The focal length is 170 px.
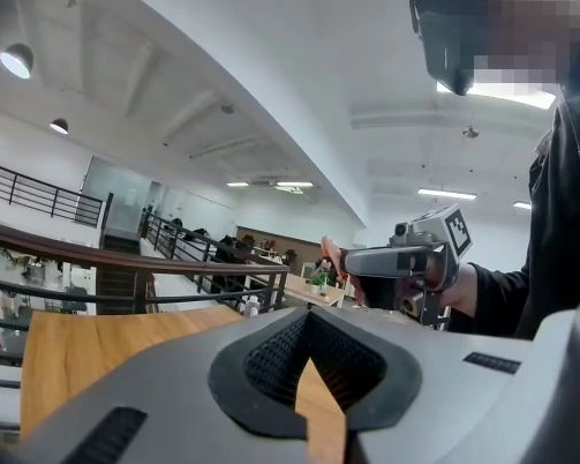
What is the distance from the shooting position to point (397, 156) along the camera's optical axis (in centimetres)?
232.0

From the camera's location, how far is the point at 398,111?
4.925ft

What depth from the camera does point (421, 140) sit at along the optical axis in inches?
70.85

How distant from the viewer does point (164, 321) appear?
0.56 metres

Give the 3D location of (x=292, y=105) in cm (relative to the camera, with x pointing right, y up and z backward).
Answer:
(-0.4, 100.1, -119.8)

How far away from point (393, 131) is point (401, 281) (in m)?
2.51

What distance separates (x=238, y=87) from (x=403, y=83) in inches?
61.26

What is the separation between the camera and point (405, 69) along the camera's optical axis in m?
1.00

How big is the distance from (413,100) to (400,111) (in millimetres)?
205

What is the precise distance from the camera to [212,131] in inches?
104.68

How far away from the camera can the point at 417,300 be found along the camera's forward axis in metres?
0.16

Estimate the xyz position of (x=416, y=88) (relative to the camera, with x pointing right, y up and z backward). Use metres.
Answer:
(1.208, 1.420, -1.127)

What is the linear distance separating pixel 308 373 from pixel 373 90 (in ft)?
7.53

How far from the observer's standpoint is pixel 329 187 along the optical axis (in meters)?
2.10

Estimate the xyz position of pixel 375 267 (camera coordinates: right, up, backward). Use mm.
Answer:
(79, -34, -149)

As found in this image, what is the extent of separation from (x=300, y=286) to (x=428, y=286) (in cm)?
157.5

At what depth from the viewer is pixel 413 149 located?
2033mm

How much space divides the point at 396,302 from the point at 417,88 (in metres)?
2.09
